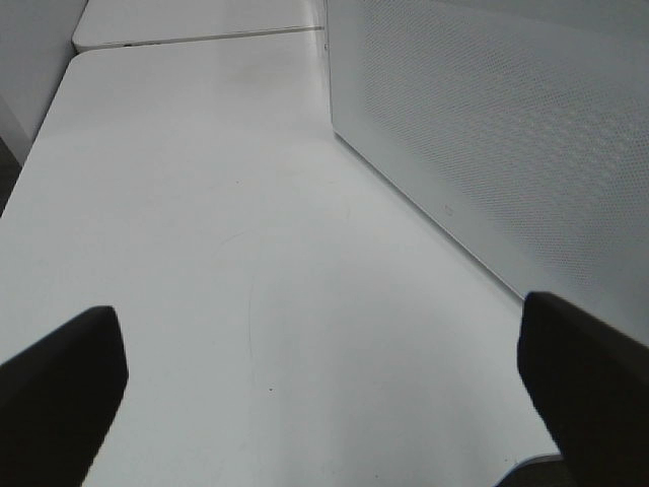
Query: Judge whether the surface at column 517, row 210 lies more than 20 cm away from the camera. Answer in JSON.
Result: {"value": true}
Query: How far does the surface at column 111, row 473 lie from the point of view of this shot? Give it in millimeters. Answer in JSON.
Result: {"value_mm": 348}
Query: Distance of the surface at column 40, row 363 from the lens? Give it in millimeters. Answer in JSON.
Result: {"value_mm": 91}
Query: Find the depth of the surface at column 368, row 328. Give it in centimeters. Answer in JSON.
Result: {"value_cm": 40.5}
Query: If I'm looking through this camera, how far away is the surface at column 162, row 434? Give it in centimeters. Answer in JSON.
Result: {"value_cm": 36.2}
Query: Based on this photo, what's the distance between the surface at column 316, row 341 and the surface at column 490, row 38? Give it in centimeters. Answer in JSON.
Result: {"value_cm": 25.1}
